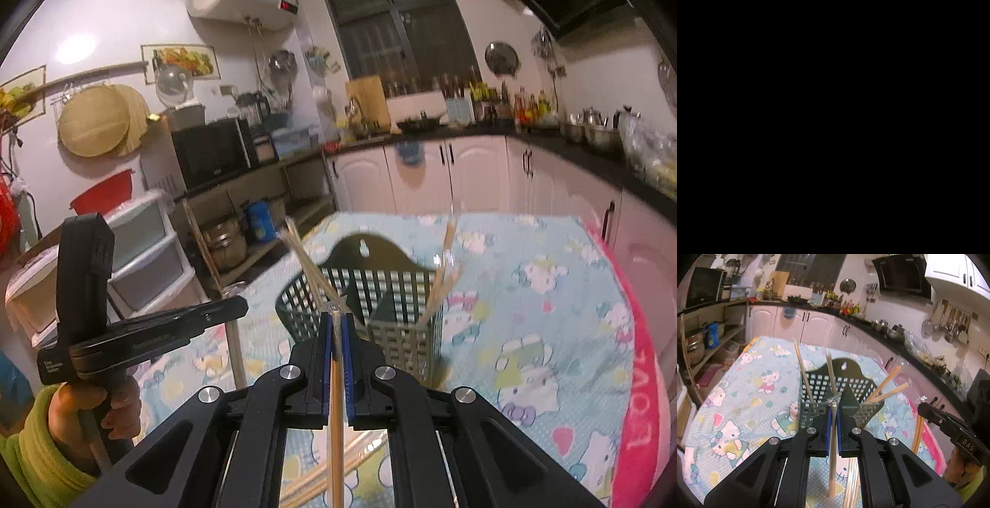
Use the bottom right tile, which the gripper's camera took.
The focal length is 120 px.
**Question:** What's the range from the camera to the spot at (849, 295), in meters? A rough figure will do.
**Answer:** Its depth is about 1.84 meters.

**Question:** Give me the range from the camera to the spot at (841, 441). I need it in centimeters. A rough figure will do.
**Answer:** 7 centimeters from the camera.

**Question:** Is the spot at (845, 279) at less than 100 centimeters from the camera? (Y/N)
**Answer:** N

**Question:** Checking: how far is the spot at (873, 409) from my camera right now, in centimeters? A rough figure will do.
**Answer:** I'd say 25 centimeters.

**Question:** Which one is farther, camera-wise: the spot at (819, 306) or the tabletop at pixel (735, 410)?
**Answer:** The spot at (819, 306), it's more distant.

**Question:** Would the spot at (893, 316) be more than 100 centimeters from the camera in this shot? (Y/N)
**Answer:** Y

